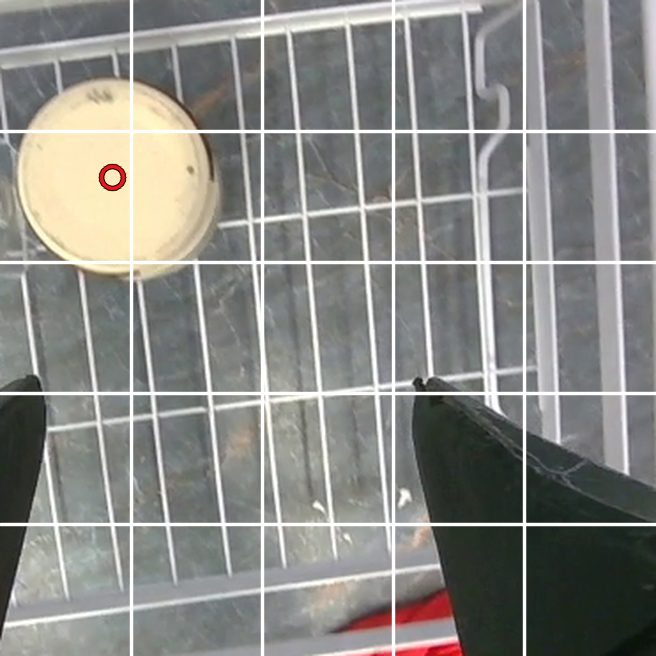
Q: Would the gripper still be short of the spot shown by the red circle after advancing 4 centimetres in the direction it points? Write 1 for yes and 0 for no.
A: 1
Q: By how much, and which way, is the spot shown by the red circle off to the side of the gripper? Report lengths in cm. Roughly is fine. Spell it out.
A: four centimetres left
